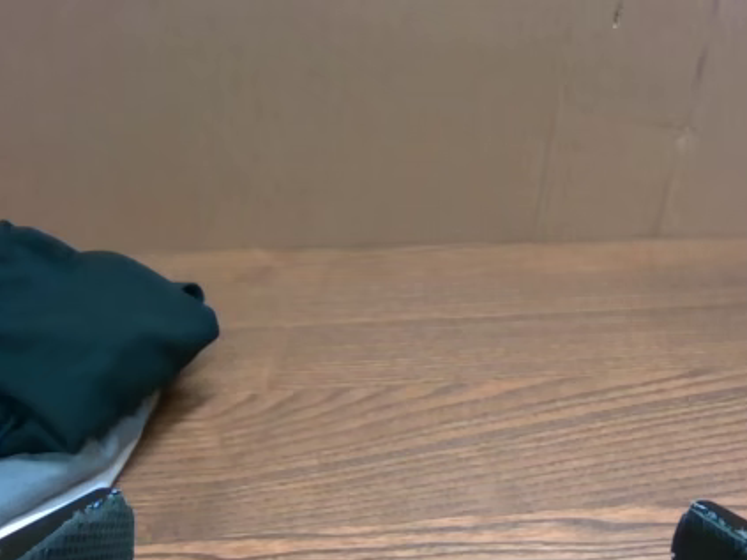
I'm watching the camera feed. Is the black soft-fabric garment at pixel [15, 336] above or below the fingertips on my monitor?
The black soft-fabric garment at pixel [15, 336] appears above the fingertips in the frame.
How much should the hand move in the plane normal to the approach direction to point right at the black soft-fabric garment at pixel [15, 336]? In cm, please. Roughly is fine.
Go 19 cm left and 6 cm down.
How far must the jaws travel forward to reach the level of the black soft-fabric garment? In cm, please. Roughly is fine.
Looks like 17 cm.
